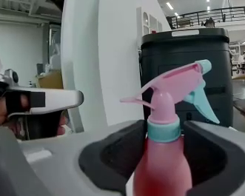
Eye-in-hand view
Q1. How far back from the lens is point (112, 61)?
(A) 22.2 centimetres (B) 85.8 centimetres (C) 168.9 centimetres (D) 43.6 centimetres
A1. (D)

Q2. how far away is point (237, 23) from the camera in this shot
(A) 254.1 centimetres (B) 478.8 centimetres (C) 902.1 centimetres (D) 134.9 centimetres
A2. (A)

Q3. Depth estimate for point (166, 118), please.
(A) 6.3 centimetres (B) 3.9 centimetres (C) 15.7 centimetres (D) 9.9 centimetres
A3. (D)

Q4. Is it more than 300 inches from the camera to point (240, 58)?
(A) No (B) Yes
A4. (A)

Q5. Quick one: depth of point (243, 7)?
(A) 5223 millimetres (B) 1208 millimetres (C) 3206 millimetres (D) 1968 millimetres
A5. (D)

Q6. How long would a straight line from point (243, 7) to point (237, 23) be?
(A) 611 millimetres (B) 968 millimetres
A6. (B)

